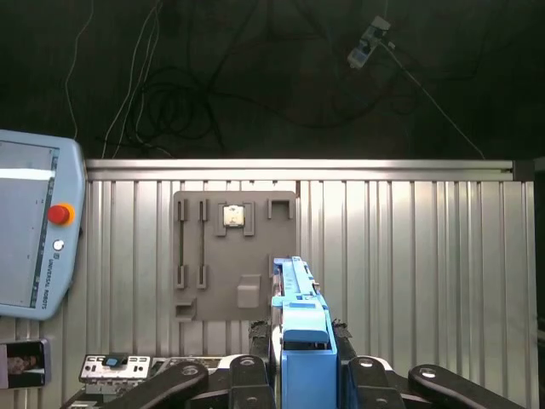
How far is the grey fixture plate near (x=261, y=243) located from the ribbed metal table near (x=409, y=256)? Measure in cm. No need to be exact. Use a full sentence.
The direct distance between the grey fixture plate near (x=261, y=243) and the ribbed metal table near (x=409, y=256) works out to 26 cm.

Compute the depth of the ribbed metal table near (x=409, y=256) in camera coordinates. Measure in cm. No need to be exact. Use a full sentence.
Seen from the camera, the ribbed metal table near (x=409, y=256) lies at a depth of 58 cm.

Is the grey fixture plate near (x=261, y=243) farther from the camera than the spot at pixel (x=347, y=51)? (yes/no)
no

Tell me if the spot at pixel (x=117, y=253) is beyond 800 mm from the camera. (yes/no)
no

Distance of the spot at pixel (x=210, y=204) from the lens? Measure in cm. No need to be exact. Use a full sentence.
The camera sees the spot at pixel (x=210, y=204) at a depth of 56 cm.

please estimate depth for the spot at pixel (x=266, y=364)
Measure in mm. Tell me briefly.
The depth of the spot at pixel (x=266, y=364) is 122 mm.

